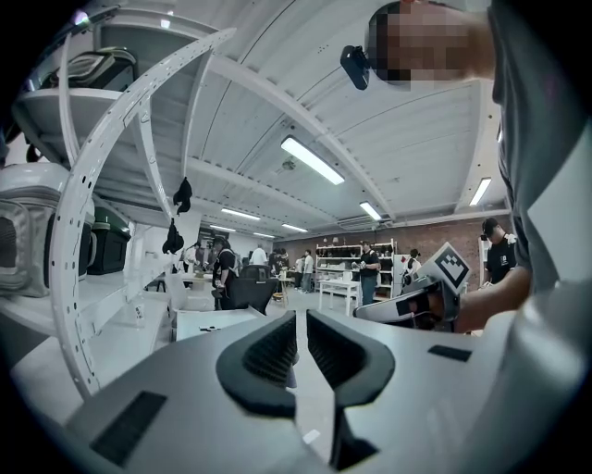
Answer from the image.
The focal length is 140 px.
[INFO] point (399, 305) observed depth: 15.2 centimeters
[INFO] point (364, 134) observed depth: 155.7 centimeters
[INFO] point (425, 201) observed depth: 284.5 centimeters
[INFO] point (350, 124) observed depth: 145.3 centimeters
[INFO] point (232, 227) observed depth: 520.4 centimeters
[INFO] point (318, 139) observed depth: 155.5 centimeters
